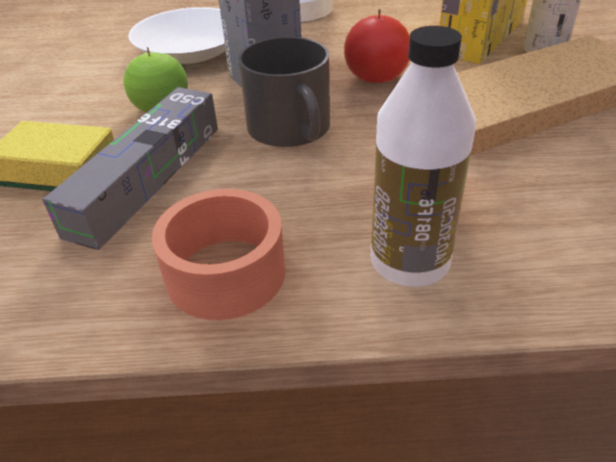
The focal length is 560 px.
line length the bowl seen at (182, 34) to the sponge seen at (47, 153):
345mm
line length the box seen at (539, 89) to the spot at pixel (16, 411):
1151mm
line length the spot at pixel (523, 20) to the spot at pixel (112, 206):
635mm
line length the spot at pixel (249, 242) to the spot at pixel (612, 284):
282mm
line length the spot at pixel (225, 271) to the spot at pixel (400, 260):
128mm
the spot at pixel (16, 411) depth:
1170mm
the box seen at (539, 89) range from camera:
588mm
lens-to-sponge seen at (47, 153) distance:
520mm
